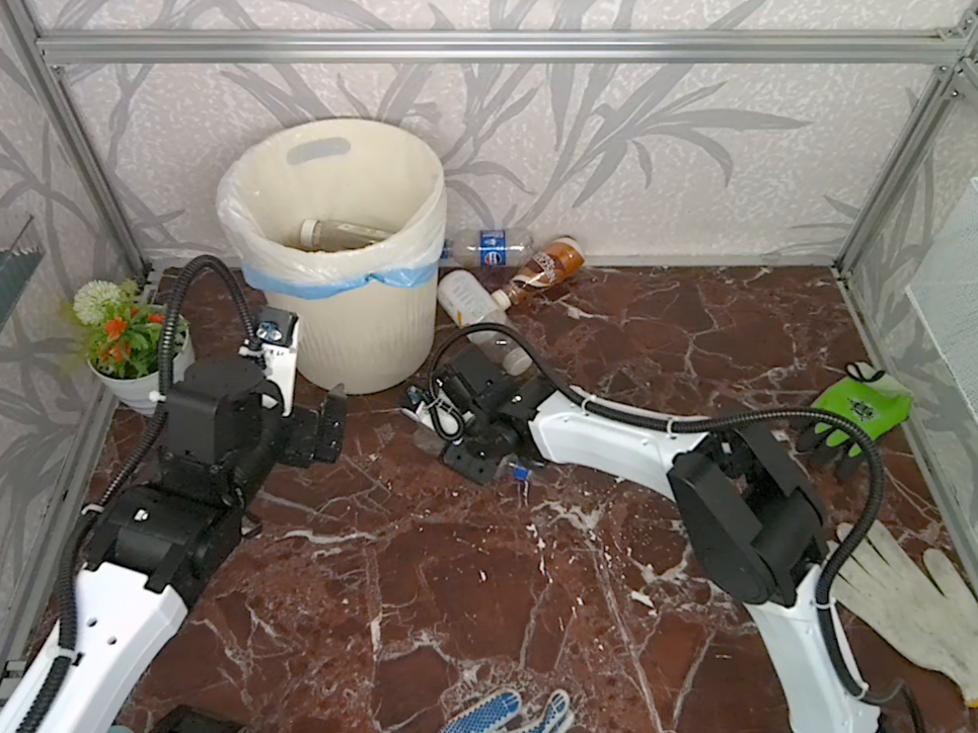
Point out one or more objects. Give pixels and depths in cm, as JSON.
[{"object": "white bin liner bag", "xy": [306, 209], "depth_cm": 107.1}]
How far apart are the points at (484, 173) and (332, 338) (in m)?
0.379
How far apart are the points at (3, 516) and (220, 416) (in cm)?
58.7
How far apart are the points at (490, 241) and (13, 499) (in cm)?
75.8
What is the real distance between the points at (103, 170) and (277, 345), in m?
0.663
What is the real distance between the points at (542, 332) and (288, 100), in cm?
50.5
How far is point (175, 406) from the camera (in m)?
0.529
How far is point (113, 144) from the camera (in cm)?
110.5
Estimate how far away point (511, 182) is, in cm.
117.0
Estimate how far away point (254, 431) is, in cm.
57.0
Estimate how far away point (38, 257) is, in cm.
79.6
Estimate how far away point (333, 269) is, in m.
0.844
